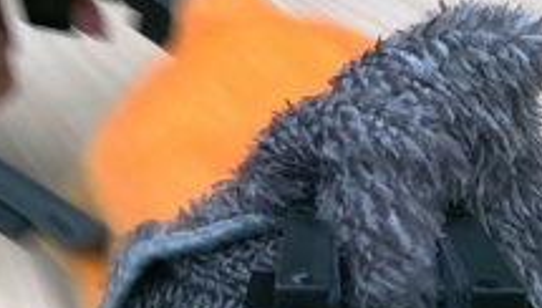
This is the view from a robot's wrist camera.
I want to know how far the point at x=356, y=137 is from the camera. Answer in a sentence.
The point at x=356, y=137 is at a depth of 7.4 centimeters.
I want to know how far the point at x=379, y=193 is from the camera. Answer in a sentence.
The point at x=379, y=193 is at a depth of 7.2 centimeters.
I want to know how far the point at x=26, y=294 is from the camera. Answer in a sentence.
The point at x=26, y=294 is at a depth of 22.0 centimeters.
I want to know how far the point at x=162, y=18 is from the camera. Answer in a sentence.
The point at x=162, y=18 is at a depth of 17.6 centimeters.
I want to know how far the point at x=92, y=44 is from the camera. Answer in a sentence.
The point at x=92, y=44 is at a depth of 34.5 centimeters.
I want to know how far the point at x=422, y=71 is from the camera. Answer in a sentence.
The point at x=422, y=71 is at a depth of 8.0 centimeters.
